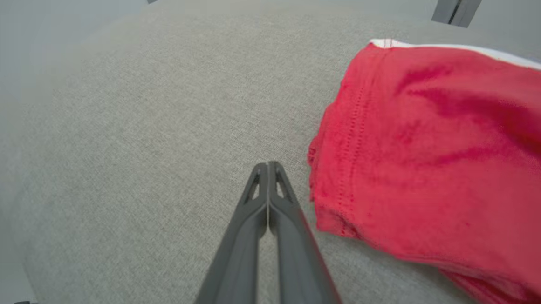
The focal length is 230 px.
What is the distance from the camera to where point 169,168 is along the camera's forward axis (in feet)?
0.592

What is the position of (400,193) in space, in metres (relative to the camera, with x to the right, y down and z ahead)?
(0.062, 0.020, 0.113)

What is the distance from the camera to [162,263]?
0.144m

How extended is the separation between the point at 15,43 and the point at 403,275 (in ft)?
3.428

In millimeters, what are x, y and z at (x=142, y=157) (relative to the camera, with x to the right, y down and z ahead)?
(-110, 5, 192)

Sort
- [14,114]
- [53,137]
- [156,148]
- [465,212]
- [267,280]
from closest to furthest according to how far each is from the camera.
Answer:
[465,212], [267,280], [156,148], [53,137], [14,114]

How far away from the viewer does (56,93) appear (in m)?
0.278

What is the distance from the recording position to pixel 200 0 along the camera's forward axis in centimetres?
39.2

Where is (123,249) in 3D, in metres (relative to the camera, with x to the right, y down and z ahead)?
(-0.103, 0.068, 0.154)

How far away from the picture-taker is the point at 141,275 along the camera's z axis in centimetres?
14.3

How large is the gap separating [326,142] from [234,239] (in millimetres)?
77

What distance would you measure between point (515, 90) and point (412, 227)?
93mm

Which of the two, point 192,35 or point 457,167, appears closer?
point 457,167

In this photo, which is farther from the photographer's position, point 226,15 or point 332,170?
point 226,15

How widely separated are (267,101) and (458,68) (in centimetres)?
13.3

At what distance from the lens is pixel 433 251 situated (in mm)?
98

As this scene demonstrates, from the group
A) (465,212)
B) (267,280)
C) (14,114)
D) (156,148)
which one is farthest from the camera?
(14,114)

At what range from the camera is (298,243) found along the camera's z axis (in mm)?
67

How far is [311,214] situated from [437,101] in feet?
0.312

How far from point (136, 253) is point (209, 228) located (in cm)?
5.4

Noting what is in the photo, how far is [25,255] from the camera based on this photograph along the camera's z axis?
17.2cm

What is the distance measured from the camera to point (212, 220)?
0.152 metres

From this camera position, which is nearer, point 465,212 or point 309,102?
point 465,212
